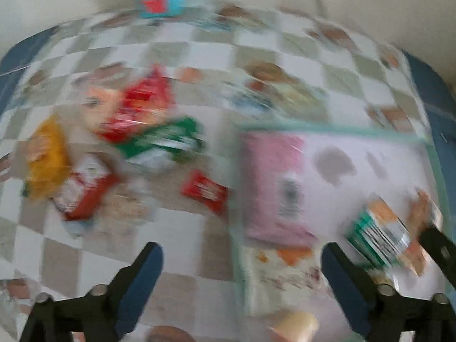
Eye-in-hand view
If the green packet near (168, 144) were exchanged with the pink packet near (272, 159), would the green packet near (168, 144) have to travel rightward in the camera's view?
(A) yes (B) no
(A)
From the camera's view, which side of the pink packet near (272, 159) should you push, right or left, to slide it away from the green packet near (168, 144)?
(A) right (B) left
(B)
